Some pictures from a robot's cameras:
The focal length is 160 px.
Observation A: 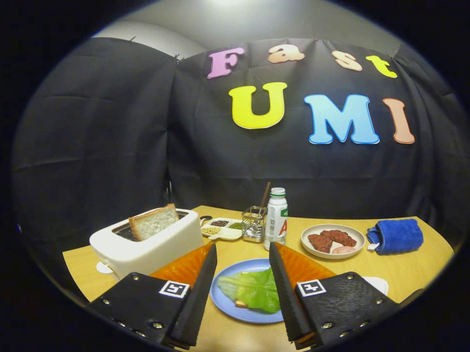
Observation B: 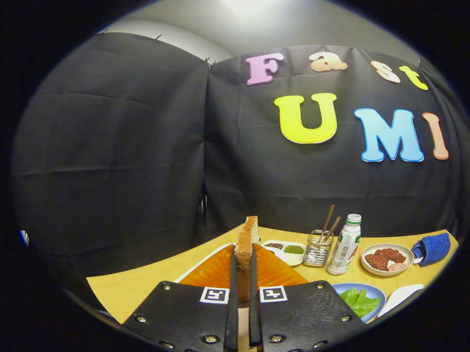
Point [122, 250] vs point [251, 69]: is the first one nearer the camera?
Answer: Yes
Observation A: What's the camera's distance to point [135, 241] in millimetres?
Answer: Roughly 187 millimeters
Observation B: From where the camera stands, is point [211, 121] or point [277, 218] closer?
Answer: Point [277, 218]
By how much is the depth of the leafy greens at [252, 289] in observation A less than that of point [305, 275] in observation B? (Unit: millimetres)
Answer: 95 millimeters
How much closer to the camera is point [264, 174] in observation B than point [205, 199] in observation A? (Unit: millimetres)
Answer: 135 millimeters
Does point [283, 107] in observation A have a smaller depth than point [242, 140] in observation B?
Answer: Yes
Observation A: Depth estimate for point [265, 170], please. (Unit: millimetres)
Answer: Roughly 736 millimeters
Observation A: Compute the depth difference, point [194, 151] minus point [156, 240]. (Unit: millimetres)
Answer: Roughly 689 millimeters
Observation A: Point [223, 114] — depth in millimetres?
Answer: Roughly 805 millimeters
